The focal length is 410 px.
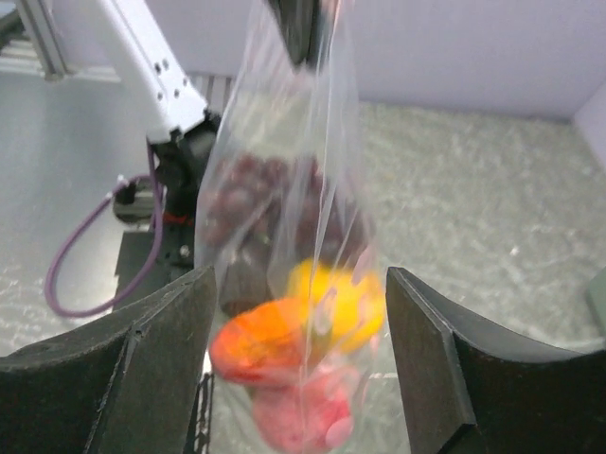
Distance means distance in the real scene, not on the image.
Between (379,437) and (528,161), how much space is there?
576 millimetres

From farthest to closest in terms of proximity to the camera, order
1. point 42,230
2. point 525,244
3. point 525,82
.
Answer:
point 525,82, point 525,244, point 42,230

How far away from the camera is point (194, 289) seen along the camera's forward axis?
0.125 meters

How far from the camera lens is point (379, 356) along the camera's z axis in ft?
1.612

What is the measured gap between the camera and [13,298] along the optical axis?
47.2 cm

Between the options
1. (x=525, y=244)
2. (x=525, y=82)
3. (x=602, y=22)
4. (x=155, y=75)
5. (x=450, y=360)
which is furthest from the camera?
(x=525, y=82)

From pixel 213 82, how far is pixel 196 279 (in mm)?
680

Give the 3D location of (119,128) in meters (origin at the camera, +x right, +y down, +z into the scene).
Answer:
(-0.284, -0.154, 0.645)

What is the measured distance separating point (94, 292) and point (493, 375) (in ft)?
1.670

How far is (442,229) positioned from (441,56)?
0.332m

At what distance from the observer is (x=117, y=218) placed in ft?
1.792

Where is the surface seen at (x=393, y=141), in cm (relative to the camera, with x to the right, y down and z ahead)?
(16.1, -15.2, 72.3)

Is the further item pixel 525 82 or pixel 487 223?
pixel 525 82

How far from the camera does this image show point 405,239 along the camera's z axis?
0.601m

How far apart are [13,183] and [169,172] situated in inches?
10.03

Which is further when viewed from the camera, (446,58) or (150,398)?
(446,58)

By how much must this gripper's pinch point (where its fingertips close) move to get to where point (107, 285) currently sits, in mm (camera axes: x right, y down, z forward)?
(-232, 51, 346)

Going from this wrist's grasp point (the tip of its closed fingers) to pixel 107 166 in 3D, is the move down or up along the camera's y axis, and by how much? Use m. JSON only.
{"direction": "up", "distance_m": 0.104}

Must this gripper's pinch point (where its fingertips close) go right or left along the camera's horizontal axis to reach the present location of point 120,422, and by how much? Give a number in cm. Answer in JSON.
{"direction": "left", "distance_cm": 3.4}

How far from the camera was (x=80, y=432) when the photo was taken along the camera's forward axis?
0.067 m

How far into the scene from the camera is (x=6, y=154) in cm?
58.9

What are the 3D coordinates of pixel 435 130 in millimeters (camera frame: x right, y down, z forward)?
(248, -182, 760)

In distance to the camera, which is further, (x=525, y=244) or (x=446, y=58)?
(x=446, y=58)

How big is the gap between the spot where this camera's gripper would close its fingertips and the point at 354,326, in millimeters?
125

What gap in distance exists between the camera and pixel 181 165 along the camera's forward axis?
45.6 centimetres

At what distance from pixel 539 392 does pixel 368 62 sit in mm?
762

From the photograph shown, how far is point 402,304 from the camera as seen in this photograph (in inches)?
4.68
